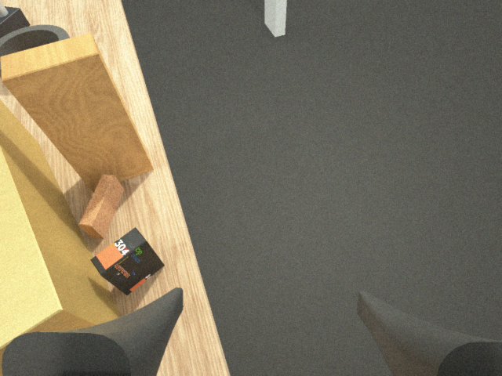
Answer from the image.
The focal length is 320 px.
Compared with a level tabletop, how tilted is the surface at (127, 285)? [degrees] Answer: 90
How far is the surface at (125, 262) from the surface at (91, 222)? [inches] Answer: 2.6
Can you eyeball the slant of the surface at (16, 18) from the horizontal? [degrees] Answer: 89
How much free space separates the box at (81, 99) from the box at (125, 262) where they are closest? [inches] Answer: 3.5
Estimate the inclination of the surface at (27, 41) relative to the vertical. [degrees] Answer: 0
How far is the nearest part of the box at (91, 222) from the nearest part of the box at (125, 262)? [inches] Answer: 1.7
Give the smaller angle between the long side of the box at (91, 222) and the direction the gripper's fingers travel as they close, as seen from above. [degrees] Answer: 84
